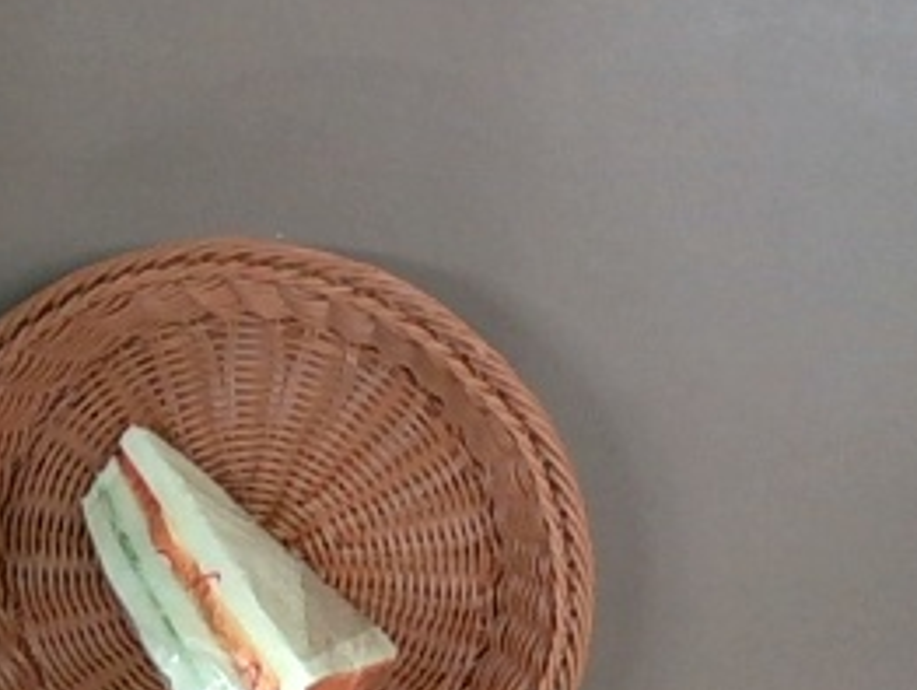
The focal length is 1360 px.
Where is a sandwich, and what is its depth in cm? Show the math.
Location: (260, 646)
Endpoints: (157, 664), (271, 536)
Span in the image = sqrt((271 - 157)^2 + (664 - 536)^2) = 171 px
True span: about 6.8 cm
Depth = focal length * true span / span in the image = 1360 * 6.8 / 171 = 54.1 cm
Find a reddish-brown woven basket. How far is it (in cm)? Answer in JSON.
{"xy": [337, 401], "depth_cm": 58.6}
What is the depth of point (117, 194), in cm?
58.5
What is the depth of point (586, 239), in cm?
59.3
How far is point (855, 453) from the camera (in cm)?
61.1
